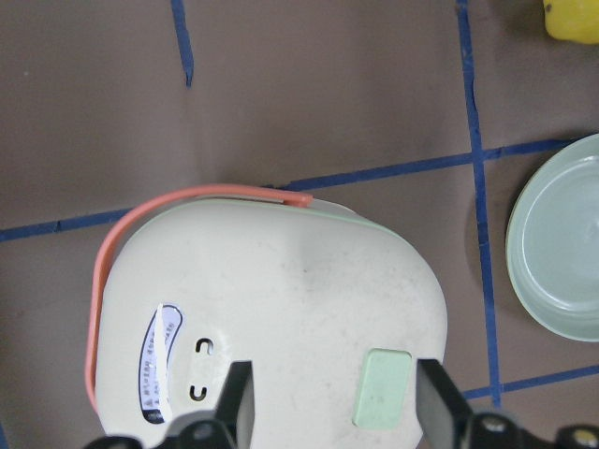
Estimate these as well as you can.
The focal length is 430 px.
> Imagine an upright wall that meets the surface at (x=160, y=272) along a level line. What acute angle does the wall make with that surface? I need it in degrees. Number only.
74
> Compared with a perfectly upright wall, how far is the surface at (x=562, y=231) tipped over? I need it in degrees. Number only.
87
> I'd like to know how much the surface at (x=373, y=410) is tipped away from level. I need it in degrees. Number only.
3
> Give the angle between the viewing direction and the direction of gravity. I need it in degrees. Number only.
10
